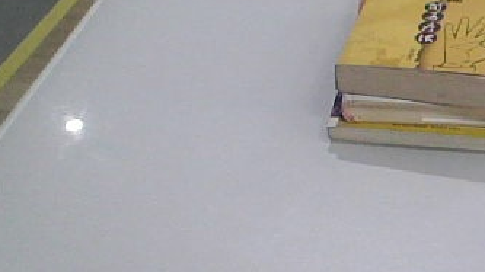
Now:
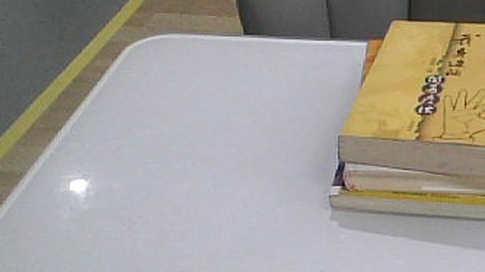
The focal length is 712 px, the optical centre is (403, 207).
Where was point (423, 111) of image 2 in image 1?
[423, 39]
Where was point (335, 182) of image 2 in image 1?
[333, 113]
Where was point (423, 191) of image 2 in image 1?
[423, 122]
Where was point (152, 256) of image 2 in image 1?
[147, 188]
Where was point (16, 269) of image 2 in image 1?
[10, 200]
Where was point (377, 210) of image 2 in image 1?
[377, 142]
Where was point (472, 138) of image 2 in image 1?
[473, 68]
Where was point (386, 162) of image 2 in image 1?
[386, 92]
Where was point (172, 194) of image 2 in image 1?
[167, 125]
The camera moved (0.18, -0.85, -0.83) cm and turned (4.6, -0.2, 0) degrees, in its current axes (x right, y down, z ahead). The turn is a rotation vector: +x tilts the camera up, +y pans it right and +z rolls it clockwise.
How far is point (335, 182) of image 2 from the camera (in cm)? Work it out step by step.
In image 1: (333, 113)
Lens distortion: small
With the camera's turn undone = (333, 113) rotated by (-4.6, 0.2, 0) degrees = (336, 171)
Shift in y = 171 − 182 = -11 px
Pixels from centre = 171 − 207 = -36 px
Depth = (focal length × move down − pixels from centre × move ahead) ÷ shift = (712 × (-0.85) − (-36) × (-0.83)) ÷ (-11) = (-605.2 − 29.88) ÷ (-11) = -635.08 ÷ (-11) = 57.7 cm
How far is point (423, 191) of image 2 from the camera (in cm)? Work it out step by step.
In image 1: (423, 122)
Lens distortion: small
With the camera's turn undone = (423, 122) rotated by (-4.6, 0.2, 0) degrees = (425, 180)
Shift in y = 180 − 191 = -11 px
Pixels from centre = 180 − 207 = -27 px
Depth = (focal length × move down − pixels from centre × move ahead) ÷ shift = (712 × (-0.85) − (-27) × (-0.83)) ÷ (-11) = (-605.2 − 22.41) ÷ (-11) = -627.61 ÷ (-11) = 57.1 cm
